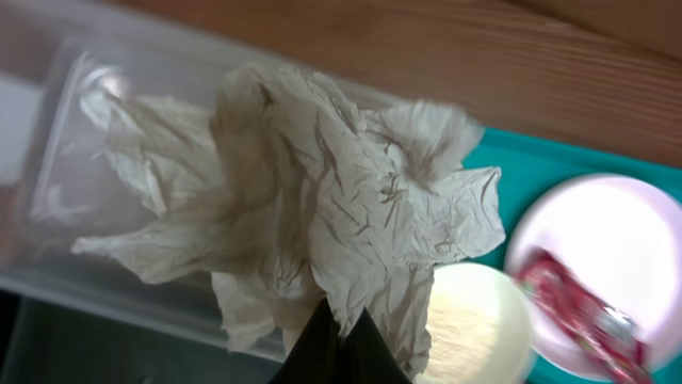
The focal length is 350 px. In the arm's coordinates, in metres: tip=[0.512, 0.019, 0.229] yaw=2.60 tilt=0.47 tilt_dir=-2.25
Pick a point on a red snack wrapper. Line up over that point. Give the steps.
Red snack wrapper: pixel (595, 324)
Spot straight below the gripper: (324, 230)
Error right in the image ≈ 0.245 m
Error up in the image ≈ -0.081 m
Image right, in the arm's axes = (cos(yaw), sin(yaw)) = (cos(2.60), sin(2.60)) = (-0.857, 0.516)
Image up, in the arm's axes = (-sin(yaw), cos(yaw)) = (-0.516, -0.857)
Move = error right × image right + error up × image up = 0.245 × (-0.857, 0.516) + (-0.081) × (-0.516, -0.857) = (-0.168, 0.196) m
New position = tip + move = (0.512, 0.019) + (-0.168, 0.196) = (0.344, 0.215) m
Distance to move = √((-0.168)² + 0.196²) = 0.258 m
Already lined up (within 0.02 m)? 0.258 ≥ 0.02, so no
